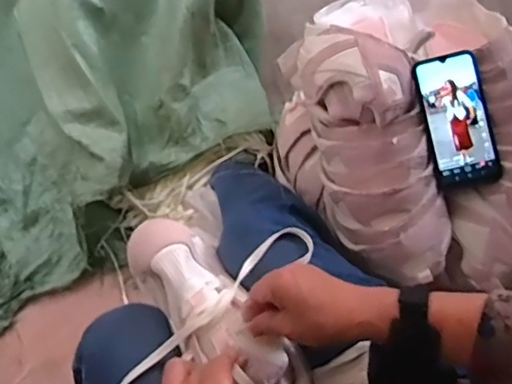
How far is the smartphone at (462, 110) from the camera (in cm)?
64.9
